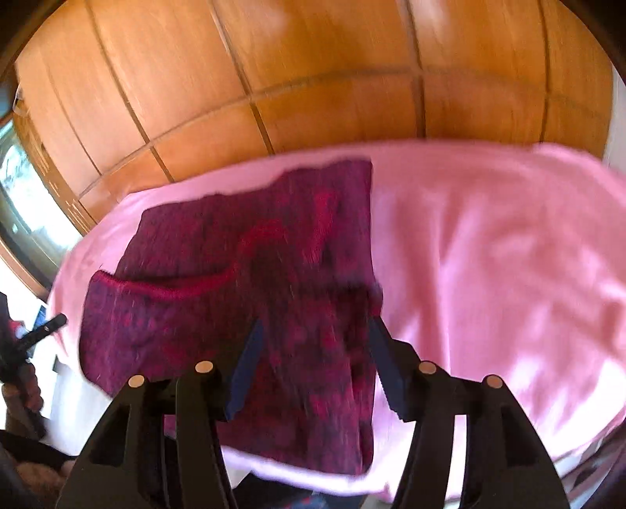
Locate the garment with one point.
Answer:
(254, 282)

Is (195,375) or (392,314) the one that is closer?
(195,375)

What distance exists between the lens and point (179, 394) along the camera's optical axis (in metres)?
0.058

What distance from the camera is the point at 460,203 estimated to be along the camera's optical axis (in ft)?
0.952

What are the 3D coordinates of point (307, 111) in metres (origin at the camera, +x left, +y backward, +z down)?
(0.014, -0.507, -0.358)

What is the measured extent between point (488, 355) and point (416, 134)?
53.7 cm

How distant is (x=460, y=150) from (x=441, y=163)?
86 millimetres

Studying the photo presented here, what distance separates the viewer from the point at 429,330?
0.196 m

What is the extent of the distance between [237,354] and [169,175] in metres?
0.828

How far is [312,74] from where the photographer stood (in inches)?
16.96

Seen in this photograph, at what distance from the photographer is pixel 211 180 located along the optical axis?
0.554 metres

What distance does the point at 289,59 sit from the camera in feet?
1.321

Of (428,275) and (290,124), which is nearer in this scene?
(428,275)

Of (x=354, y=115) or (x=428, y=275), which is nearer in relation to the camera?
(x=428, y=275)

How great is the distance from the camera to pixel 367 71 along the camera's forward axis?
16.08 inches

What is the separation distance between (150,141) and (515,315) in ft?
3.071

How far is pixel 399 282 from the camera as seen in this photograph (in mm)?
239

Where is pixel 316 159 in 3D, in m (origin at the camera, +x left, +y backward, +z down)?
(-0.007, -0.476, -0.211)
